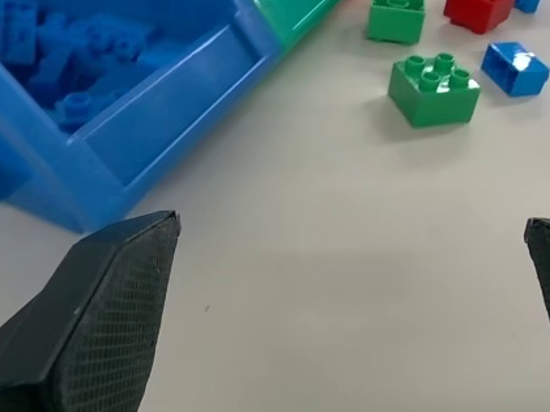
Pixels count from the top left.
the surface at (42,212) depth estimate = 18.9 centimeters
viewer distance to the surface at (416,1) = 29.0 centimeters
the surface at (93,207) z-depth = 15.7 centimeters
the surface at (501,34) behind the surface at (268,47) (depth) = 9.0 centimeters
